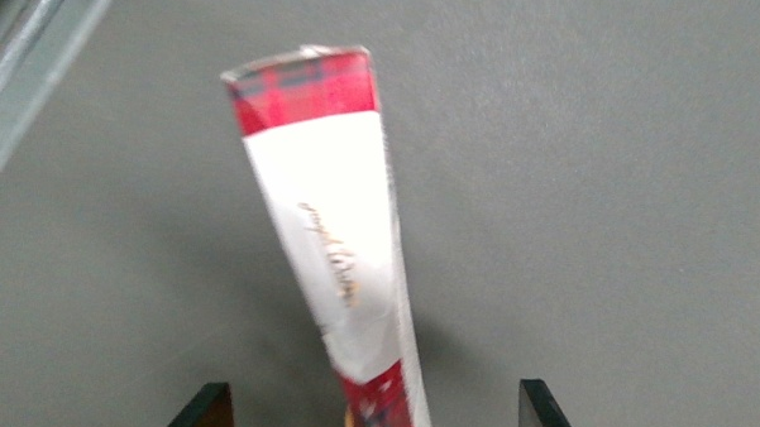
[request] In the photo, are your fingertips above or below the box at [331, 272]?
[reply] below
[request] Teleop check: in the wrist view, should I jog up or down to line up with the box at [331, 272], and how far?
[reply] 4.4 cm up
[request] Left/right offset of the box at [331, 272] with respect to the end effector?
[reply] 0.9 cm left
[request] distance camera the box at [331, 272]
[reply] 13.8 cm
